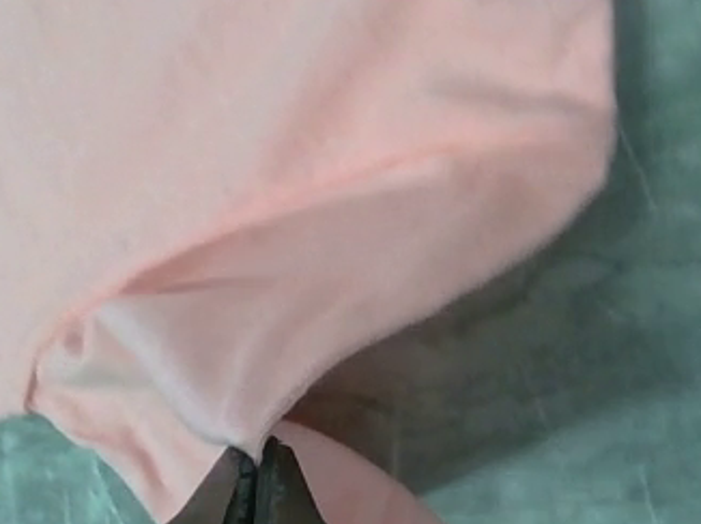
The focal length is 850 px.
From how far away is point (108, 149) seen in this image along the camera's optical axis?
25.4cm

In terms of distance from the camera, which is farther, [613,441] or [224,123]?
[224,123]

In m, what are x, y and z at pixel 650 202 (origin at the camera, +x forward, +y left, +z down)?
(0.194, -0.066, -0.013)

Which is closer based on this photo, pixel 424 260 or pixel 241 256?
pixel 424 260

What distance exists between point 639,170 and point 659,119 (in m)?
0.01

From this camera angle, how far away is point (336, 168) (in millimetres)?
223

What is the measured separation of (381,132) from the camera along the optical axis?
0.21m

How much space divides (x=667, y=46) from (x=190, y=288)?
0.446ft

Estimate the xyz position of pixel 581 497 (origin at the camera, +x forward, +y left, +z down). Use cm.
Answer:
(21.9, -6.0, 6.1)

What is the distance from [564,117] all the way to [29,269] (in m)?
0.18

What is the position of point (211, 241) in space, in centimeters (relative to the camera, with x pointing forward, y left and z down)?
(24.5, 4.0, -0.6)

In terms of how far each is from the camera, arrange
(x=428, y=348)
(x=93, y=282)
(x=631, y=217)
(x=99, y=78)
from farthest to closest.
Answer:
(x=93, y=282), (x=99, y=78), (x=428, y=348), (x=631, y=217)

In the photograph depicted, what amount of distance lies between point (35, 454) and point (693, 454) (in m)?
0.23

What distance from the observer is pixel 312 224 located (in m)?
0.23

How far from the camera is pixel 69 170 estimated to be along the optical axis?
0.861ft

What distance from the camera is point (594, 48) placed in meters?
0.19

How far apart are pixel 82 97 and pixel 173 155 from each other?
0.04 m

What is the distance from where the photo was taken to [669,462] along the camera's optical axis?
20.7 centimetres

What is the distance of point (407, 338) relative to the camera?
0.23 m

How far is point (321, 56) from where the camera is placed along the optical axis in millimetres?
217

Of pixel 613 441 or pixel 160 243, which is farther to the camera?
pixel 160 243

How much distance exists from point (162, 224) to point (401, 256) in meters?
0.08

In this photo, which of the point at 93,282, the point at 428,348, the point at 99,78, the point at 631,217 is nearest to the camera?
the point at 631,217
